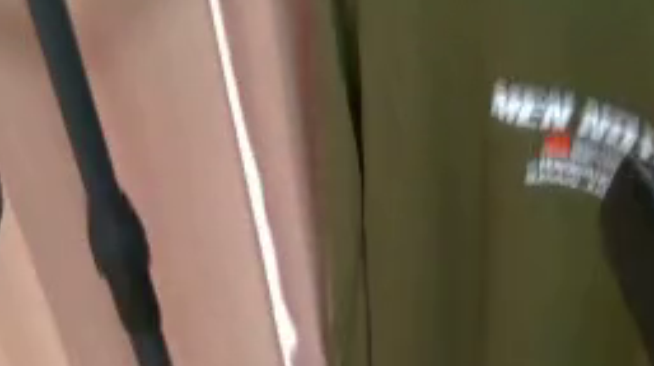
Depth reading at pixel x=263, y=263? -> 768 mm
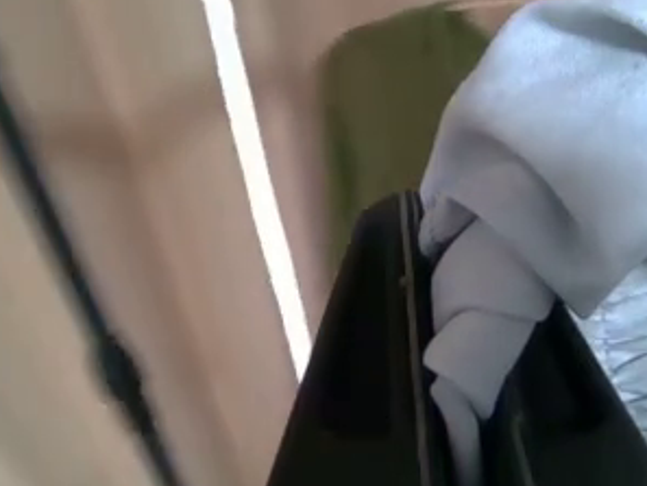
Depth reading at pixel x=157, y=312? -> 773 mm
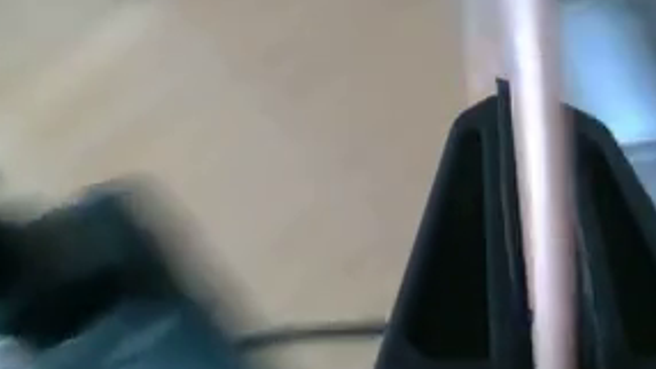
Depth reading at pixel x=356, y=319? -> 1267 mm
